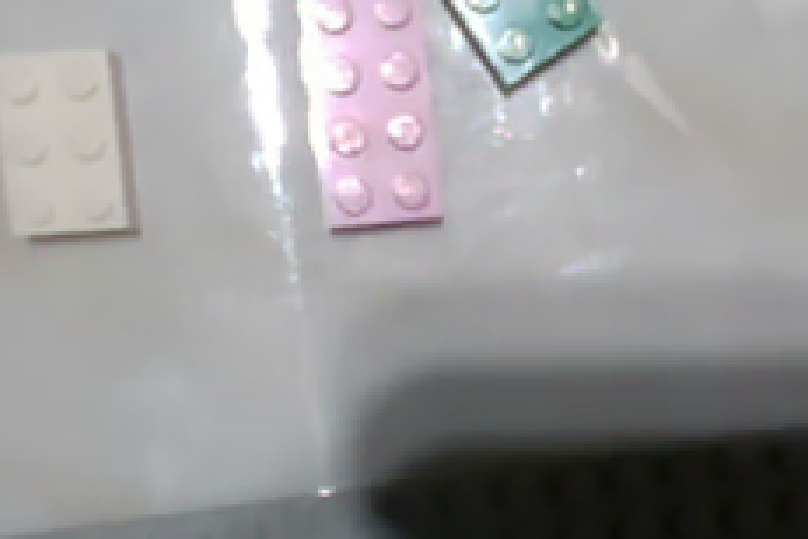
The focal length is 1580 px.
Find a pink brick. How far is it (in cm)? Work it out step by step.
Position in the image: (369, 89)
Endpoints: (313, 109), (431, 99)
Span in the image = √((431 − 313)² + (109 − 99)²) = 118 px
True span ≈ 1.6 cm
Distance from the camera = focal length × true span / span in the image = 1580 × 1.6 / 118 = 21.4 cm
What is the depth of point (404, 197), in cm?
21.7
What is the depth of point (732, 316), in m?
0.23
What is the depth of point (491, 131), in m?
0.22
